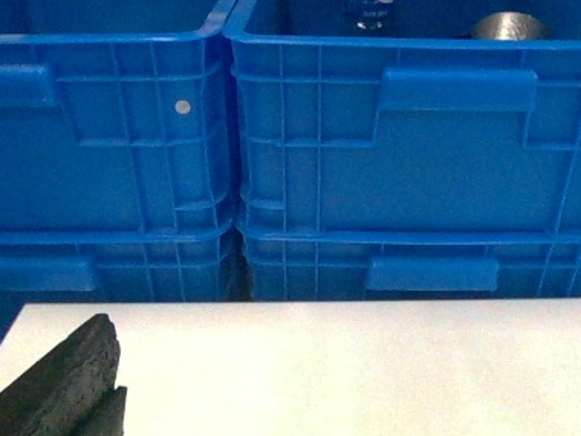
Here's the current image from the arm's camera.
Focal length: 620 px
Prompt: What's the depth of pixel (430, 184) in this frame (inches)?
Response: 17.9 in

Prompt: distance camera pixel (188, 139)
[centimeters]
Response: 43.9 cm

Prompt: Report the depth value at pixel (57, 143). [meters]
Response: 0.442 m

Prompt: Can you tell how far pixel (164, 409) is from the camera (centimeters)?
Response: 41.1 cm

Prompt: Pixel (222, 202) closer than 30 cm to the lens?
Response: No

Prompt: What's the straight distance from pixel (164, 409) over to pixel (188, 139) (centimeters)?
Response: 18.2 cm

